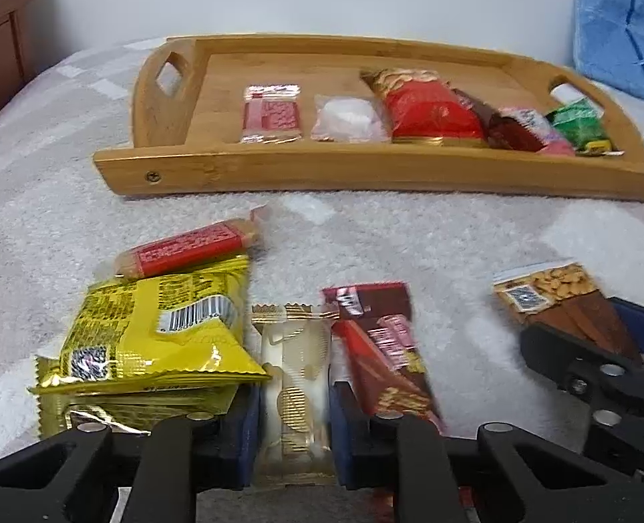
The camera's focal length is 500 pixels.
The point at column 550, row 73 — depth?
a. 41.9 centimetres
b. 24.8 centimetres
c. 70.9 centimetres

a.

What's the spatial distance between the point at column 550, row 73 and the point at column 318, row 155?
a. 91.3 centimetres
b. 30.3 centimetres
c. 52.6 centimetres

b.

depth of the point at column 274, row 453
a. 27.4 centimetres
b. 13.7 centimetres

b.

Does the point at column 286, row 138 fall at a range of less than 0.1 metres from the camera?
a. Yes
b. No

b.

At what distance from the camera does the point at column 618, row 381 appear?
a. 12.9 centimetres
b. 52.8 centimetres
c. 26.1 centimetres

a.

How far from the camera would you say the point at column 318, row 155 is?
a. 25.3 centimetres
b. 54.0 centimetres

a.

